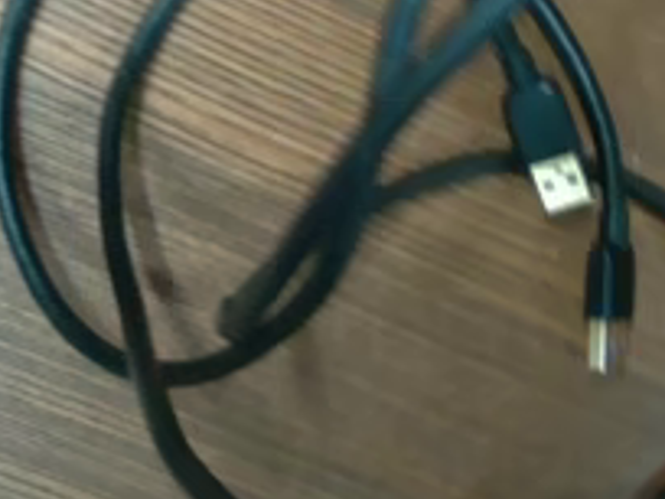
In this image, the depth of the surface at (601,282) is roughly 26.8 centimeters.
The distance of the surface at (601,282) from the surface at (555,451) is about 4.4 centimeters.
The camera is separated from the surface at (555,112) by 26.0 centimeters.
The z-distance from the camera to the surface at (568,256) is 27.4 centimeters.
From the lens, the surface at (122,471) is about 25.5 centimeters away.
From where the picture was taken, the surface at (620,373) is about 27.7 centimeters away.
The distance separating the surface at (620,373) and the surface at (122,471) is roughly 12.8 centimeters.
